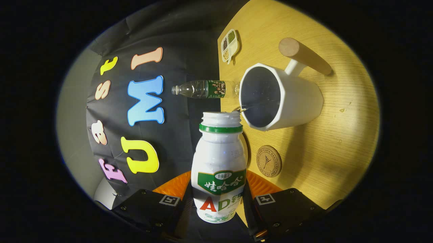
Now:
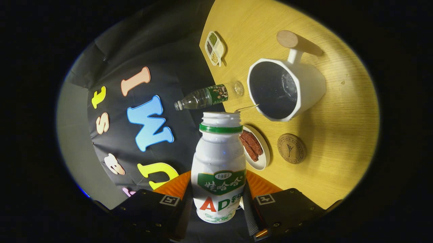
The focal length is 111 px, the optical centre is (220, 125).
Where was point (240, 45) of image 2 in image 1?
[254, 48]
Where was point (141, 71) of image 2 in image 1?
[155, 50]
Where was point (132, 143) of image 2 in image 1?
[123, 116]
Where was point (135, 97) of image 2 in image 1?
[141, 73]
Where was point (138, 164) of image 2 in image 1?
[122, 138]
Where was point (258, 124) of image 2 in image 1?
[245, 129]
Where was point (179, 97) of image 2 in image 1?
[181, 83]
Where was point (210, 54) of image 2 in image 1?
[223, 50]
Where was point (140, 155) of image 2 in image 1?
[127, 129]
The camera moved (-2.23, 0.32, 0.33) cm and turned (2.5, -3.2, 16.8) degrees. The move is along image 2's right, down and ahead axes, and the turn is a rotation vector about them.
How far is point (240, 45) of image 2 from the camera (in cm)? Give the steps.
Same point in image 1: (254, 48)
Lens distortion: too large to triangulate
Estimated depth: about 22.7 cm
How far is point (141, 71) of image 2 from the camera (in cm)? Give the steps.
Same point in image 1: (155, 50)
Lens distortion: too large to triangulate
Estimated depth: about 54.8 cm
